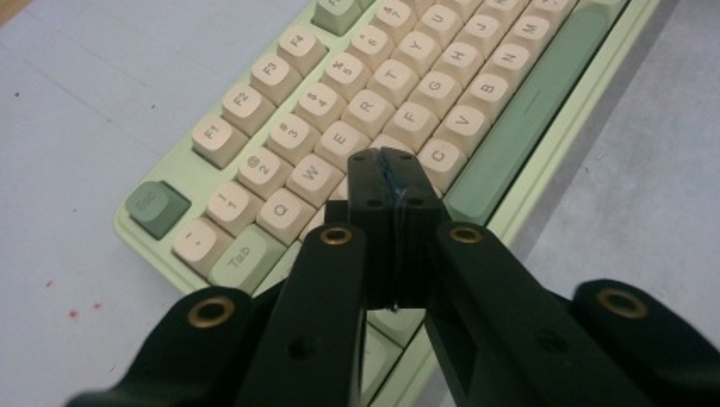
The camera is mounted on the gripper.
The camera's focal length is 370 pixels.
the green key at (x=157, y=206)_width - 20 mm
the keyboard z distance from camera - 158 mm
